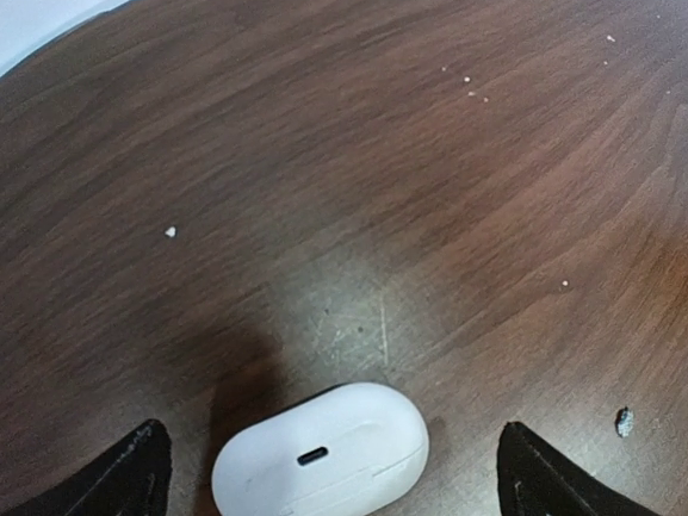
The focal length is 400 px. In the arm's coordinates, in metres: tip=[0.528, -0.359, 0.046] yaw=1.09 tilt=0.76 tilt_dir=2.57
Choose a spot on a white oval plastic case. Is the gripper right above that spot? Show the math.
White oval plastic case: at (345, 453)
Where the gripper would land: (332, 445)
Gap right in the image ≈ 0.004 m
Gap up in the image ≈ -0.003 m
Image right, in the arm's axes = (cos(yaw), sin(yaw)) = (cos(1.09), sin(1.09)) = (0.462, 0.887)
Image up, in the arm's axes = (-sin(yaw), cos(yaw)) = (-0.887, 0.462)
Move = gap right × image right + gap up × image up = 0.004 × (0.462, 0.887) + (-0.003) × (-0.887, 0.462) = (0.005, 0.002) m
Target = tip + move = (0.528, -0.359) + (0.005, 0.002) = (0.533, -0.357) m
Length of the move = √(0.005² + 0.002²) = 0.005 m
Lined up (within 0.02 m)? 0.005 < 0.02, so yes
